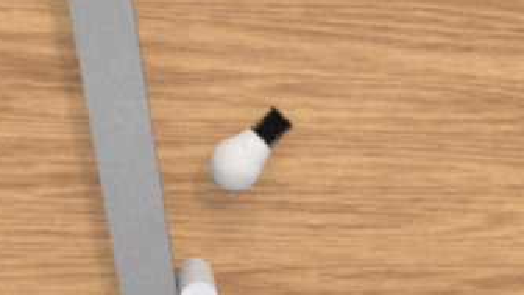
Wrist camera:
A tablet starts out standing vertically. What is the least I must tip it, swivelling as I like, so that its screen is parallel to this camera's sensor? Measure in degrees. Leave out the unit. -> 78
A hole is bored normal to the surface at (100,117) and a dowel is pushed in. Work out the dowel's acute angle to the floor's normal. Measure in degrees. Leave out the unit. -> 0
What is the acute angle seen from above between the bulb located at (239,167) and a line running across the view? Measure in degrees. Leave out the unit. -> 44
